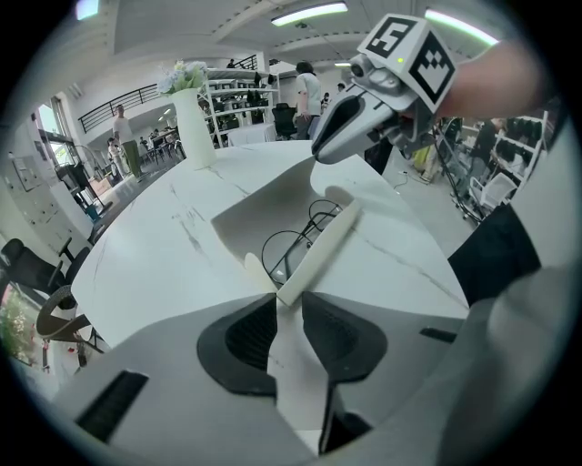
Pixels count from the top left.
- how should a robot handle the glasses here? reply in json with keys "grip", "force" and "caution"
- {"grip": "pinch the frame at the bridge or a folded arm", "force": "very light", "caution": "avoid squeezing or scratching the lenses and don't bend the thin frame"}
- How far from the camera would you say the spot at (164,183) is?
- Around 13.3 inches.
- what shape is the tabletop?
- rounded, with a curved edge
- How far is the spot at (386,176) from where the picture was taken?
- Around 77.7 inches.
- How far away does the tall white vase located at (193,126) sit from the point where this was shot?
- Around 11.3 inches.
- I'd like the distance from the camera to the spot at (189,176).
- Around 13.4 inches.
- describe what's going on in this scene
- a gripper is reaching over a white marble-look table toward an open pale case with thin dark-framed glasses in it, while a second hand-held gripper with black and white square markers comes in from the upper right. a vase of pale flowers stands further back on the table. behind it is a busy indoor space with shelves, chairs and a few people.
